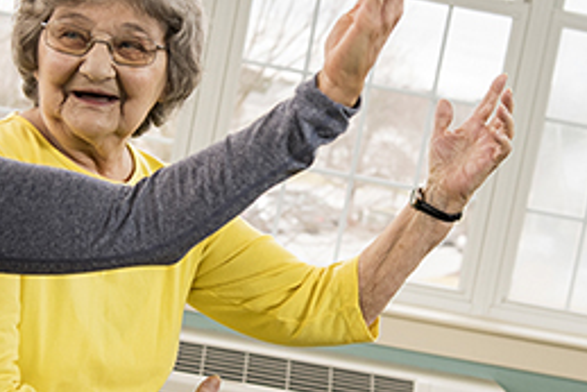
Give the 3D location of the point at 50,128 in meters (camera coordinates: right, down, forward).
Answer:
(-0.32, -0.09, 1.26)

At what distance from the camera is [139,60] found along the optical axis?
1293mm

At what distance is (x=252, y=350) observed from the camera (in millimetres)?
2963

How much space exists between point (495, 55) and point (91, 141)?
7.30 ft

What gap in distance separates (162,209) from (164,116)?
54 centimetres

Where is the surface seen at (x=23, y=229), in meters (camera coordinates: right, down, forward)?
(-0.26, 0.03, 0.91)

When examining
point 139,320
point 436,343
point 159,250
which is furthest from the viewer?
point 436,343

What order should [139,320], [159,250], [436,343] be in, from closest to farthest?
[159,250] → [139,320] → [436,343]

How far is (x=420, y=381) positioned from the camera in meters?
2.93

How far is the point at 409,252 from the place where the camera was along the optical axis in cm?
123

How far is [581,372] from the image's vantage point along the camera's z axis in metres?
3.13

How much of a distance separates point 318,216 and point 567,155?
89 centimetres

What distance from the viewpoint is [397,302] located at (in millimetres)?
3227

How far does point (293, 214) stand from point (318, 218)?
0.29ft

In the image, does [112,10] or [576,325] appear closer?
[112,10]

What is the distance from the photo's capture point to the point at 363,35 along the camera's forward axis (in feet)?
3.07

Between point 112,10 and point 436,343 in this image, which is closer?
point 112,10

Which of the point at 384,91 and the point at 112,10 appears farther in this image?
the point at 384,91

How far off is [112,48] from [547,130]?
2.26 m

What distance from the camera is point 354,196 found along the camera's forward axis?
10.7ft

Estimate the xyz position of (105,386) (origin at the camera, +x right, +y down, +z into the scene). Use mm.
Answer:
(-232, 236, 1176)

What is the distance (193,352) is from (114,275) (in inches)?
71.2

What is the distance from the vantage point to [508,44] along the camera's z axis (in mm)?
3209
